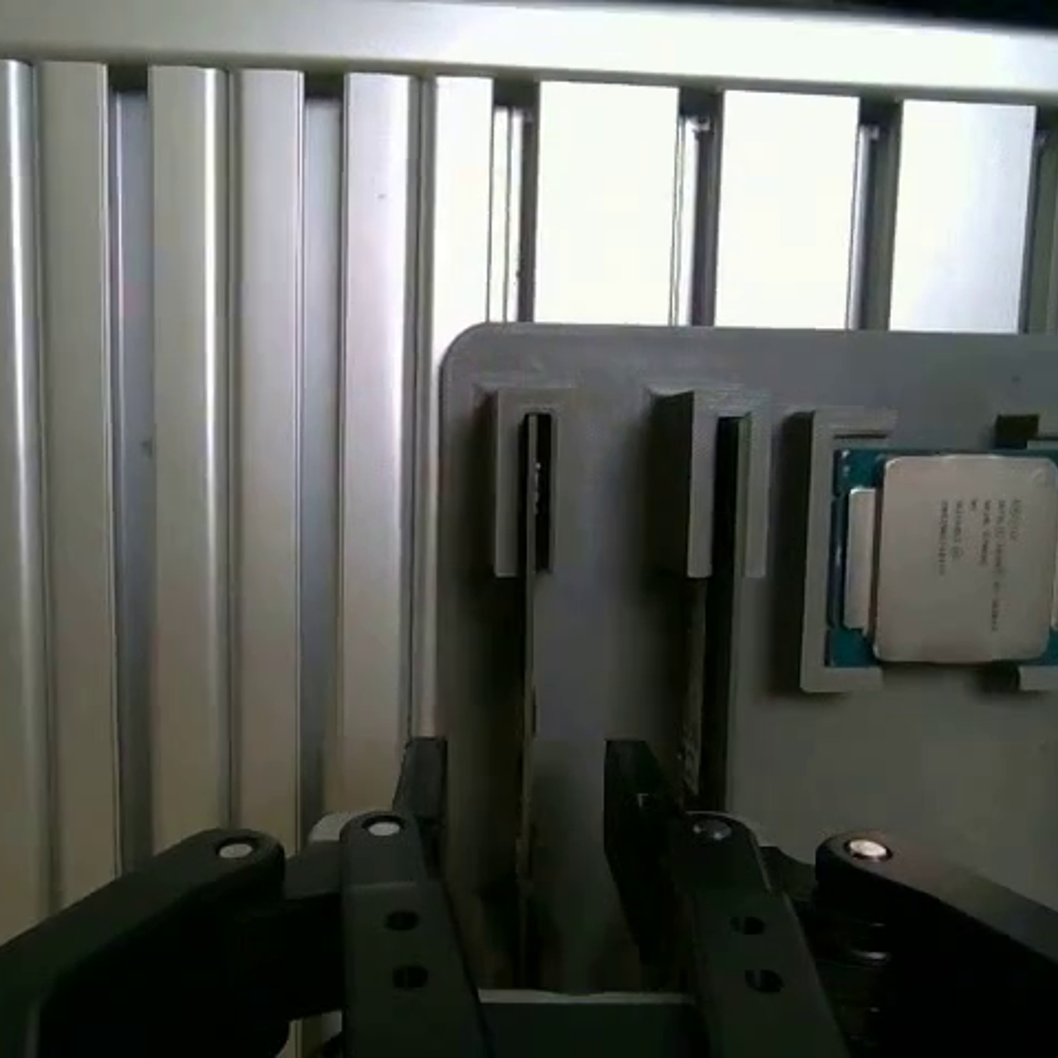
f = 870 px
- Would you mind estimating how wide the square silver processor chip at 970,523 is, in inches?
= 1.5
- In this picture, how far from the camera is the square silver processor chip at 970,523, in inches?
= 6.8
